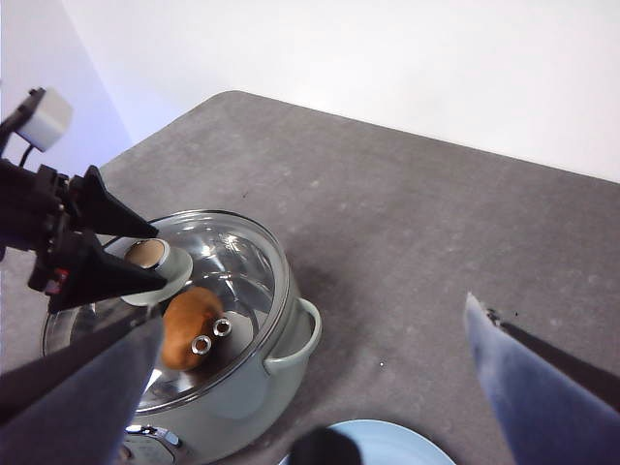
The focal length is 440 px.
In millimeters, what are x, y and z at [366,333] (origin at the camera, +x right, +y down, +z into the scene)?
(58, 123, 520)

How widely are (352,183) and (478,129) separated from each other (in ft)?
0.74

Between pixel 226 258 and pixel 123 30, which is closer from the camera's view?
pixel 226 258

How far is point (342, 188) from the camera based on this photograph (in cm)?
72.1

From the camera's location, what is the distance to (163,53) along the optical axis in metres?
1.13

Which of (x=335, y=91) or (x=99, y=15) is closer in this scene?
(x=335, y=91)

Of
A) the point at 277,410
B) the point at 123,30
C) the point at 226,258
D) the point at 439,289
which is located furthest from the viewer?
the point at 123,30

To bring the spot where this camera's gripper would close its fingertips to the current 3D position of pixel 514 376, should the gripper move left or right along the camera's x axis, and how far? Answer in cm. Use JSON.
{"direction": "right", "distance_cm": 4.8}

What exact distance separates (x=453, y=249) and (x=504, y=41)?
11.71 inches

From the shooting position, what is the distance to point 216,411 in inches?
14.62

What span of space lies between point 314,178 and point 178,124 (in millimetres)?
389

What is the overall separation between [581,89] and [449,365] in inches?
16.19

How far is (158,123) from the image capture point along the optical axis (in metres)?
1.40

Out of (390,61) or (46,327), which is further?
(390,61)

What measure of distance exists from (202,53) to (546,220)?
0.83 meters

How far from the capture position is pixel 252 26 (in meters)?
0.88

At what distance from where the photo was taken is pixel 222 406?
1.217 feet

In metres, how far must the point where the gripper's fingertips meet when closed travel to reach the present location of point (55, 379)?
0.07

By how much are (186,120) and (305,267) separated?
0.53m

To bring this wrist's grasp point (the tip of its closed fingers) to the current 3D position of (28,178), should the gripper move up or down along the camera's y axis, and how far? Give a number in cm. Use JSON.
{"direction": "up", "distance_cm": 6.4}

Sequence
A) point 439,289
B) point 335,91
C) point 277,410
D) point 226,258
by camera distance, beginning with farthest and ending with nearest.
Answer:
point 335,91 → point 439,289 → point 226,258 → point 277,410

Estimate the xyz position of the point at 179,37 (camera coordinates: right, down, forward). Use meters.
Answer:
(-0.329, -0.463, 1.048)

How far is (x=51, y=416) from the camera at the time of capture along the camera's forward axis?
81mm

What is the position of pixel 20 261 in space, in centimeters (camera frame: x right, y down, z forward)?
(-47.8, 4.8, 70.7)

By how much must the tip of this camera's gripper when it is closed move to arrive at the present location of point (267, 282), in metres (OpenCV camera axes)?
(-0.055, 0.031, 0.346)

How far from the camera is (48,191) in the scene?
1.066 ft

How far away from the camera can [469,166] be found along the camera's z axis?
0.71m
